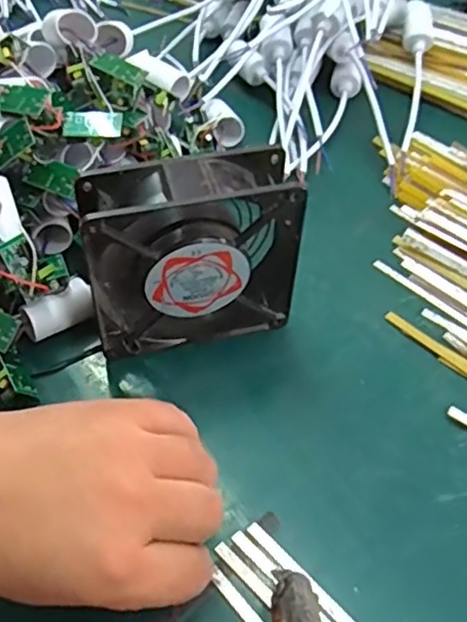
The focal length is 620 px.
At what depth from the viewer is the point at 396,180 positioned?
1.647 ft

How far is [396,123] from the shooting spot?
539 millimetres

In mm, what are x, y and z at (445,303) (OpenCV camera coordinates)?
(142, -7, 433)

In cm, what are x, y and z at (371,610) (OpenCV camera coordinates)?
(6.3, 13.8, 31.2)

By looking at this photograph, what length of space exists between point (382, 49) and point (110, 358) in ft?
1.383

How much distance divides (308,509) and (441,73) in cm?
43.0

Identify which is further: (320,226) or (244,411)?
(320,226)

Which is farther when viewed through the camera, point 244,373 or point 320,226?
point 320,226

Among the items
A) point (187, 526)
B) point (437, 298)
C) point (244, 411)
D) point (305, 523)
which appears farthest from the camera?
point (437, 298)

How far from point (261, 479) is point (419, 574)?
8.6 centimetres

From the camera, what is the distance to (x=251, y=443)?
1.169 feet

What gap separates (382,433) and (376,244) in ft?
0.512

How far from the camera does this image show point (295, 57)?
0.575 metres

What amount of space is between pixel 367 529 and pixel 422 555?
28 millimetres

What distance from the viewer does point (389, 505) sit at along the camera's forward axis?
1.119 ft

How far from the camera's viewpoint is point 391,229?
476mm

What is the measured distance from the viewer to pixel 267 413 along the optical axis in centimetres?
36.7

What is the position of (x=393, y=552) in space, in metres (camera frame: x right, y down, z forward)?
(0.078, 0.118, 0.328)

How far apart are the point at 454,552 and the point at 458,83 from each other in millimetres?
419

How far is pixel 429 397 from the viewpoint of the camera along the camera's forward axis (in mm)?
383

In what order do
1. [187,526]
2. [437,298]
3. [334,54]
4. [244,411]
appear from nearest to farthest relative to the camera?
[187,526]
[244,411]
[437,298]
[334,54]

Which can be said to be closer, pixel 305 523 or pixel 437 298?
pixel 305 523

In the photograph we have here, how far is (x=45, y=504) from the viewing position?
0.813ft
